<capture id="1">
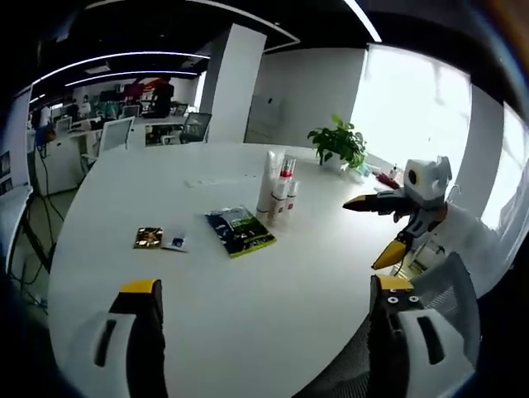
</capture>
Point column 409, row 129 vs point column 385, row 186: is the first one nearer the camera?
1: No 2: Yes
1
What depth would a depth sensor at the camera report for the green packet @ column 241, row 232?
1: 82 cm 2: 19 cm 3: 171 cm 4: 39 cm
4
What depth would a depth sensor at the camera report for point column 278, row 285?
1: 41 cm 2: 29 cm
2
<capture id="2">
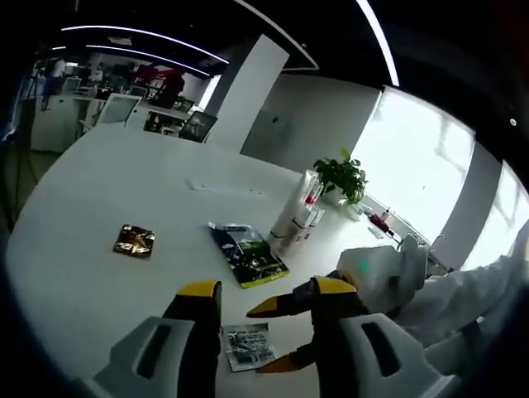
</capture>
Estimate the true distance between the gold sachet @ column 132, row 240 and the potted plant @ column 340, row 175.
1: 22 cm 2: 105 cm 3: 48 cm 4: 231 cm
2
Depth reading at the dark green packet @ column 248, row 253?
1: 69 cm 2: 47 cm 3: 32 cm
3
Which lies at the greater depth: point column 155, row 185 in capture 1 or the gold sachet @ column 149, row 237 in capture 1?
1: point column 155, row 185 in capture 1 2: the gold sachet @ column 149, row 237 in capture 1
1
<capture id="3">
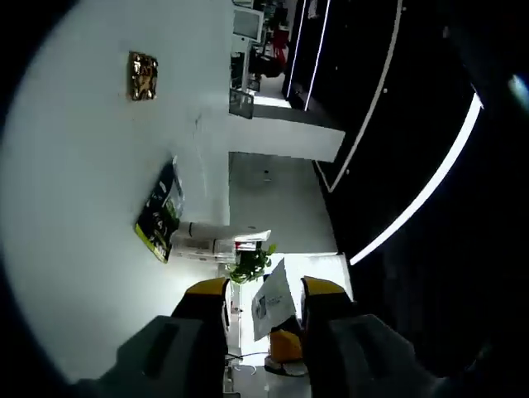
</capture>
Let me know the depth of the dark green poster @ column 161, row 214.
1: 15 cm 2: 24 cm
2
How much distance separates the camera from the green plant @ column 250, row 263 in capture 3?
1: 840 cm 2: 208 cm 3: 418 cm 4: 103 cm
4
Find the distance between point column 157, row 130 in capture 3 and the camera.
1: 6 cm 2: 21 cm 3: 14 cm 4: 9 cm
2
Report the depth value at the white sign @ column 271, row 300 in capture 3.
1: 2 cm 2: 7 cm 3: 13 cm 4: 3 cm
3
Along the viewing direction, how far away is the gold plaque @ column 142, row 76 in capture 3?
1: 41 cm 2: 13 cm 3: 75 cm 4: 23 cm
2
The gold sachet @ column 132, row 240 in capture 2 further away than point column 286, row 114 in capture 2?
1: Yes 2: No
2
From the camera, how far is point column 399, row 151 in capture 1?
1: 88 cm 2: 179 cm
2
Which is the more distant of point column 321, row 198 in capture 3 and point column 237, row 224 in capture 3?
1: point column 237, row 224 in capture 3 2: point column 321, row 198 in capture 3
2
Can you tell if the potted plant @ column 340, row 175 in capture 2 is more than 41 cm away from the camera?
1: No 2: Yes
2
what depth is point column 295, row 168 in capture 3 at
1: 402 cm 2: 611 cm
1
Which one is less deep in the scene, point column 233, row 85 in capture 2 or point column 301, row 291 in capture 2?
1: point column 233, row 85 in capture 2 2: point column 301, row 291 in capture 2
2
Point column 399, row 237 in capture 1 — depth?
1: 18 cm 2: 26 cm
1
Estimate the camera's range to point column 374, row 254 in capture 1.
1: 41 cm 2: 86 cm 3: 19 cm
1
